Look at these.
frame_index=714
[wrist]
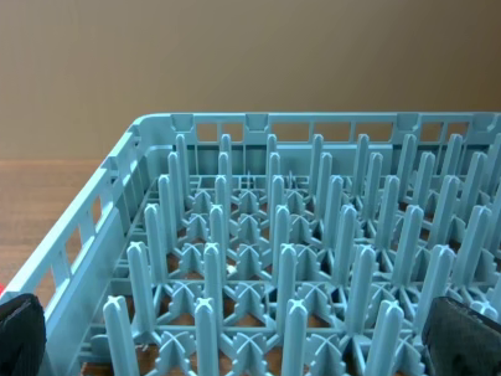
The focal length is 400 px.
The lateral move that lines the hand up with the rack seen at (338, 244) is 89mm right.
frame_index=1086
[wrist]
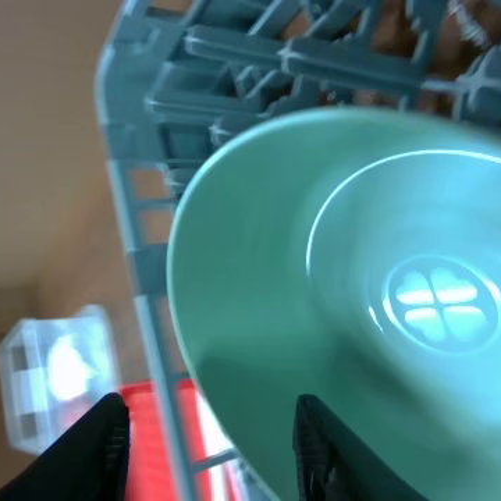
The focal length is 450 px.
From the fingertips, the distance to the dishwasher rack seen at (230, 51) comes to 198mm.
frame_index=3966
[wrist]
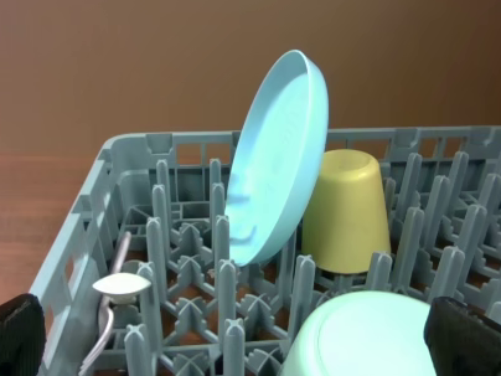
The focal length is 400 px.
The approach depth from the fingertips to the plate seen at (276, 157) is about 288mm.
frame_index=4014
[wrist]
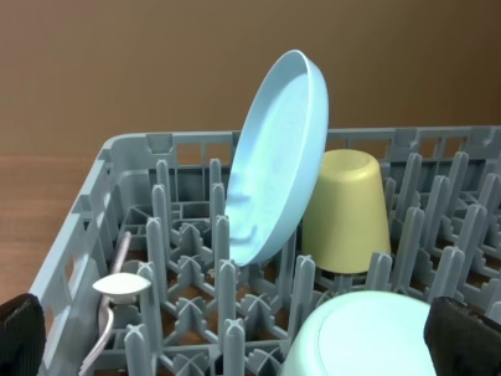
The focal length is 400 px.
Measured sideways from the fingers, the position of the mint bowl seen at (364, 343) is 64mm right.
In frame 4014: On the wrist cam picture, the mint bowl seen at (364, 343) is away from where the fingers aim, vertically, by 92mm down.
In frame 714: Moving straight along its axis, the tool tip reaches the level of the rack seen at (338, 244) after 221mm.
